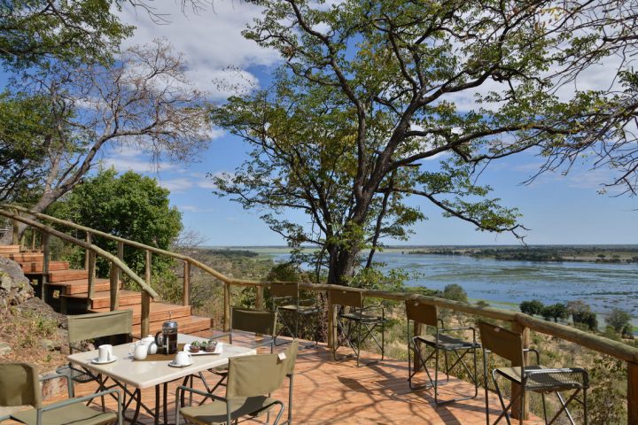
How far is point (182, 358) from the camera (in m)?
2.928
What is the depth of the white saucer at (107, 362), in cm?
297.9
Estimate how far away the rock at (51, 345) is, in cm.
533.2
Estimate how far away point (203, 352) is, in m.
3.254
